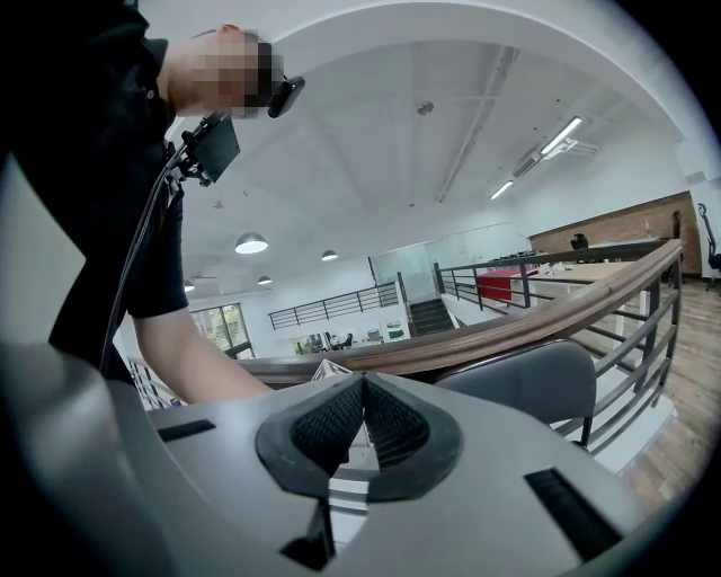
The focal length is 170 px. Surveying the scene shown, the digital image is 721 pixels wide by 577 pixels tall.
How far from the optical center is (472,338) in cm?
25.3

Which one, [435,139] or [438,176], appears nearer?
[435,139]

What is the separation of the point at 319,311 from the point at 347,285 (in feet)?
5.12

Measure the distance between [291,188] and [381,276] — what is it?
4.25 meters

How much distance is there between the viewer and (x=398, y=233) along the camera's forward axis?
5.59 metres

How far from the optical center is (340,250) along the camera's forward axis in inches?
235.11

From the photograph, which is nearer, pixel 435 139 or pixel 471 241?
pixel 435 139

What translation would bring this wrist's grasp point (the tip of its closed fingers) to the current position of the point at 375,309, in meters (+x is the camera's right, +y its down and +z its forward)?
(0.446, 0.692, 6.035)

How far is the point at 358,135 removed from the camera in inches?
87.35

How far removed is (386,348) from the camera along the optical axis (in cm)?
30.7

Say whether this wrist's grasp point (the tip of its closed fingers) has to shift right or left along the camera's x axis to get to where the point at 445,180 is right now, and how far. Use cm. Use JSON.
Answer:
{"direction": "right", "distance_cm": 222.0}

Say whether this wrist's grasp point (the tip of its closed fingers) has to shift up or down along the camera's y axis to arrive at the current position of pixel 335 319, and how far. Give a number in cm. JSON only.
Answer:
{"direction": "down", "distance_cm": 112.9}

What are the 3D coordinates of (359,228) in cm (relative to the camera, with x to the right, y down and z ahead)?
(-12.8, -210.5, 570.9)

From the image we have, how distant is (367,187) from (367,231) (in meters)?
1.99

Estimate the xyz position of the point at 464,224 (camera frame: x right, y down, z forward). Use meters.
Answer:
(3.422, -2.172, 5.084)

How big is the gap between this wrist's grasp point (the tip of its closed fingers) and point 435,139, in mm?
3960

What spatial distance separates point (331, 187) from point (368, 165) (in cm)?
93.9

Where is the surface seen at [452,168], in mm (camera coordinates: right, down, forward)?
(2134, -2902, 3328)

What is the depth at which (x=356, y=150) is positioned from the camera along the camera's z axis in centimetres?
254.0

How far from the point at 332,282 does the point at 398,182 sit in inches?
163.54

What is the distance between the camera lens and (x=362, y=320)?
6.23 m

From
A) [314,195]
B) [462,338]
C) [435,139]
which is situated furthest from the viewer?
[314,195]

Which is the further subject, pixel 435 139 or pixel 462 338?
pixel 435 139

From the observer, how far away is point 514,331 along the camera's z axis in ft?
0.75

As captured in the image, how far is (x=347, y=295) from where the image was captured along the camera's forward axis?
643.6 cm

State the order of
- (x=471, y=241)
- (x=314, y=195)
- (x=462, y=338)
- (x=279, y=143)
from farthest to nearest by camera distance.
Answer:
(x=471, y=241), (x=314, y=195), (x=279, y=143), (x=462, y=338)

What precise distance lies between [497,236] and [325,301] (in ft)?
22.06
